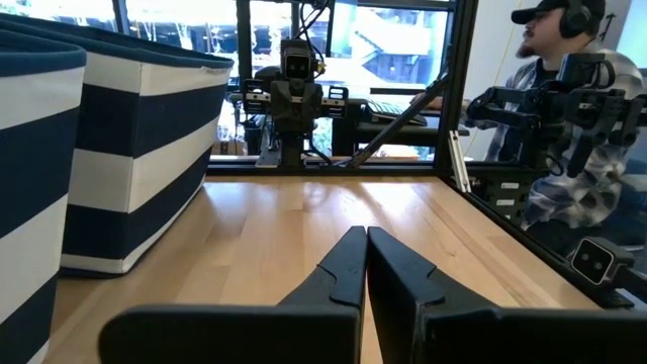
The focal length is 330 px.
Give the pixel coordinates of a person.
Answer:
[590, 190]

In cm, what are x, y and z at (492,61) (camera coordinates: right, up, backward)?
(117.2, 87.6, -228.8)

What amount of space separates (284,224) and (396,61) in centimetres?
257.9

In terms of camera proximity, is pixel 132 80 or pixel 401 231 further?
pixel 401 231

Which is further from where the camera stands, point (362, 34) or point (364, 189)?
point (362, 34)

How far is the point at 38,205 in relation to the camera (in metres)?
0.22

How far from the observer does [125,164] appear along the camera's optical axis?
32.7 centimetres

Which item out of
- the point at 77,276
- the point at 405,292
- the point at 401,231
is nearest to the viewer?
the point at 405,292

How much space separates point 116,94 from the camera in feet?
0.97

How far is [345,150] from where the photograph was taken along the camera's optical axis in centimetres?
115.3

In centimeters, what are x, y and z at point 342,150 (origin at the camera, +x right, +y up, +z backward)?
(5.5, 12.4, -114.9)

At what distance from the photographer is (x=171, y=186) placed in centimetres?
46.0

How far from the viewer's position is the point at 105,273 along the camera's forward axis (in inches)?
14.98

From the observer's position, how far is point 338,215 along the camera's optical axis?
555mm

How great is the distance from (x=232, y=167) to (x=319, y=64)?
31.9cm

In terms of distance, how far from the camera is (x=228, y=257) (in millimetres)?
428

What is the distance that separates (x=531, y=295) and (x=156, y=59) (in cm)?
46.7

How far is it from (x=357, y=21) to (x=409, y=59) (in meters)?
0.54
